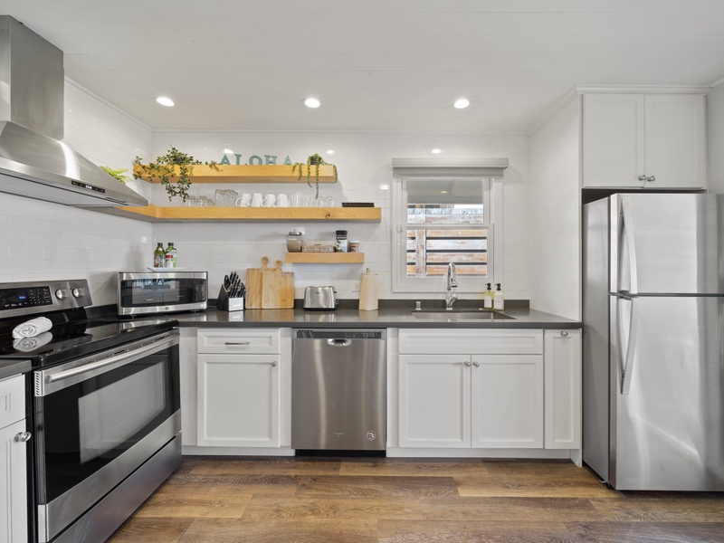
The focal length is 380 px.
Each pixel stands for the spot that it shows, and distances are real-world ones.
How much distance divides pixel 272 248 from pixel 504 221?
194 centimetres

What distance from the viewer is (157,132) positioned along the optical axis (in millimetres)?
3219

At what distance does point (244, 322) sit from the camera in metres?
2.39

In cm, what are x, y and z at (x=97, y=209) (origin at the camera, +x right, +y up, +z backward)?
(-171, 40, -255)

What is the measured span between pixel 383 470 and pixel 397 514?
42 centimetres

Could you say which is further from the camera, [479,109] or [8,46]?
[479,109]

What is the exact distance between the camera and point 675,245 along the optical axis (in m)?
1.98

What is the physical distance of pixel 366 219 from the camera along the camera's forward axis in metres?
3.01

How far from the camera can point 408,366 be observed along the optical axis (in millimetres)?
2409

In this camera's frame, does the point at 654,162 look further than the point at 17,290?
Yes

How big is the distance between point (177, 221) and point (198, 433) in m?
1.67

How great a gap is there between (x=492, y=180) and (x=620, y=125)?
982mm

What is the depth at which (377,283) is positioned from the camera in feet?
10.2

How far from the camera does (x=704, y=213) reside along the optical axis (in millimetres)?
1970

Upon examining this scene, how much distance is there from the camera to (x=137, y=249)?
3011 mm

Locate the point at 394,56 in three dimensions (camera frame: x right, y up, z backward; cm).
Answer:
(18, 116, -205)

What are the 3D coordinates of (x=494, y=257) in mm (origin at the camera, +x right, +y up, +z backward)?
(1107, 116, -3118)

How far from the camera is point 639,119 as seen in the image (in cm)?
232

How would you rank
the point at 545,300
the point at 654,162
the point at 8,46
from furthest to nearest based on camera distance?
the point at 545,300 → the point at 654,162 → the point at 8,46

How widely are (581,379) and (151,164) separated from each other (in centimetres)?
338

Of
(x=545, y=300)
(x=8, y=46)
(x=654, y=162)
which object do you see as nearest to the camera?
(x=8, y=46)

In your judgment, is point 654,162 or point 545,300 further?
point 545,300

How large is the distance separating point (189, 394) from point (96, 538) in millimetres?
854
